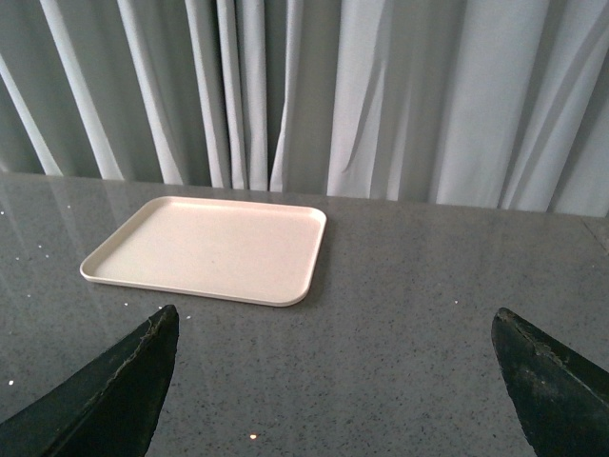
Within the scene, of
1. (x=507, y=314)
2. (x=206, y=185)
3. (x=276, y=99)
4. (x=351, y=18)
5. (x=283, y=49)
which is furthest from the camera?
(x=206, y=185)

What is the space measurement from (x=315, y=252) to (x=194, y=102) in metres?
0.355

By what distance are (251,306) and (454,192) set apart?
399 millimetres

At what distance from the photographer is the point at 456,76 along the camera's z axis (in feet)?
1.775

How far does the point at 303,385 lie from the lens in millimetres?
358

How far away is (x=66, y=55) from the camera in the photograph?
0.611 m

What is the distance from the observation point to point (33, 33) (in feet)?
2.111

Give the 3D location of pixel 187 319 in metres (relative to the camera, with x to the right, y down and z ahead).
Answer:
(-0.133, 0.098, 0.430)

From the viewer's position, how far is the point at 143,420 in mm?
81

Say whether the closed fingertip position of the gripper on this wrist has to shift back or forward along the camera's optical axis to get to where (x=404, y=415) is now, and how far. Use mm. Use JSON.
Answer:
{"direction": "forward", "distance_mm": 230}

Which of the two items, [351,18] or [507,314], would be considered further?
[351,18]

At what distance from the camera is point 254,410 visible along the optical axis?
0.336m

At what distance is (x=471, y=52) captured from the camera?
20.12 inches

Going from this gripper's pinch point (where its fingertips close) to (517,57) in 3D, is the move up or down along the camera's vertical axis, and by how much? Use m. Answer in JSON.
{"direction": "up", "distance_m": 0.251}

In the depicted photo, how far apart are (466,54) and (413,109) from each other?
99 mm

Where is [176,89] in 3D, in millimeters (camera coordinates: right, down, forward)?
(-222, -249, 652)

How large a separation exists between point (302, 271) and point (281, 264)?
0.033 meters

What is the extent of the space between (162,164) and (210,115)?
0.158 meters

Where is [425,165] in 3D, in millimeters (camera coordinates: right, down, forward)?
(205, -115, 642)

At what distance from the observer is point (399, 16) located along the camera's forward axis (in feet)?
1.615

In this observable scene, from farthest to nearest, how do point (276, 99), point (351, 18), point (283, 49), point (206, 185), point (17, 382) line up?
point (206, 185) → point (276, 99) → point (283, 49) → point (351, 18) → point (17, 382)

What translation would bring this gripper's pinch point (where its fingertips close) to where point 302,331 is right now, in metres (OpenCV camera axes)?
(-0.011, 0.086, 0.314)

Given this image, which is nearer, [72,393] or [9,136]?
[72,393]

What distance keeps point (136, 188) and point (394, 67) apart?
0.510m

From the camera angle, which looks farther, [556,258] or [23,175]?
[23,175]

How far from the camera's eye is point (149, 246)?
0.550m

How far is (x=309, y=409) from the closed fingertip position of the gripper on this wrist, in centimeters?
27.2
